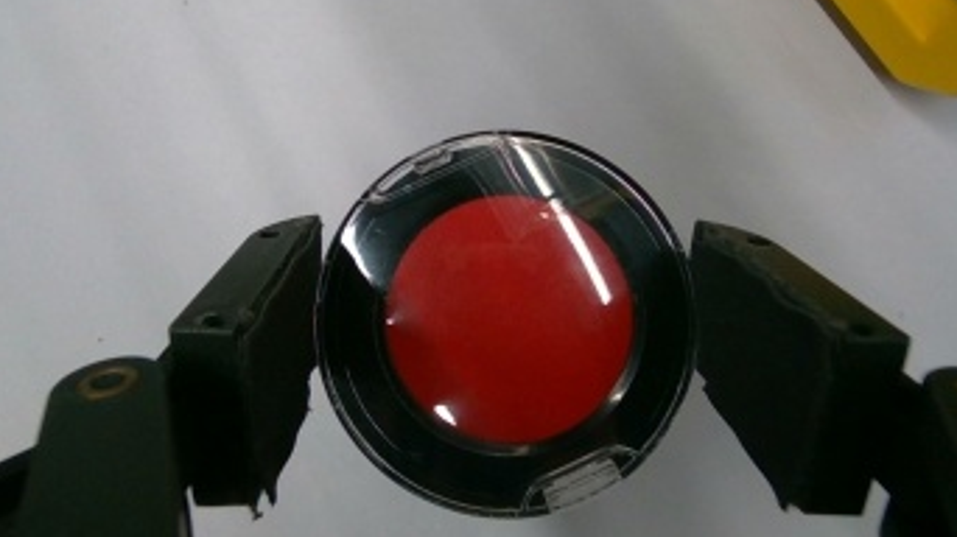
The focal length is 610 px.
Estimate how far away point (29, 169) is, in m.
0.182
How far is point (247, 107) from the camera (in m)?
0.183
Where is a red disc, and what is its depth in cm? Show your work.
Location: (507, 331)
Edges: (386, 304), (631, 335)
Span in the image = sqrt((631 - 386)^2 + (335 - 304)^2) = 247 px
Actual span: about 3.3 cm
Distance from the camera = focal length * actual span / span in the image = 610 * 3.3 / 247 = 8.1 cm
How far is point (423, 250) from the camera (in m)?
0.084
